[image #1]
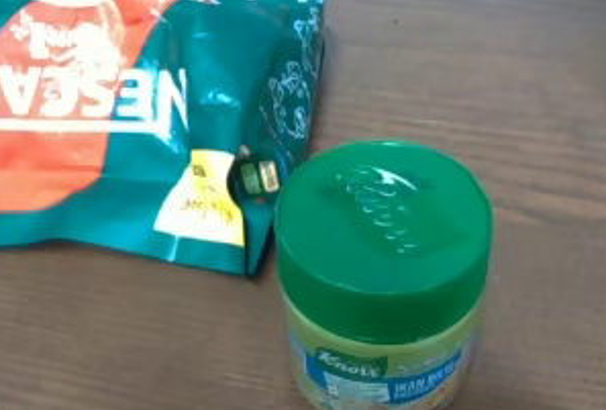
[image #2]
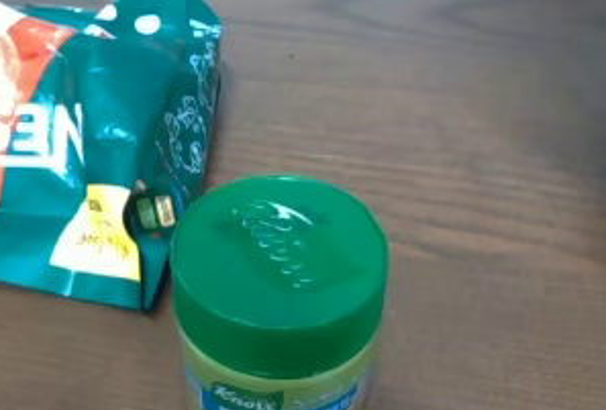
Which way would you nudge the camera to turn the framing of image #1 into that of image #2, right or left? right
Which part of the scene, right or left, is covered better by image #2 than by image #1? right
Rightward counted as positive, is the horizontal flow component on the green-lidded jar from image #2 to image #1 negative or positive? positive
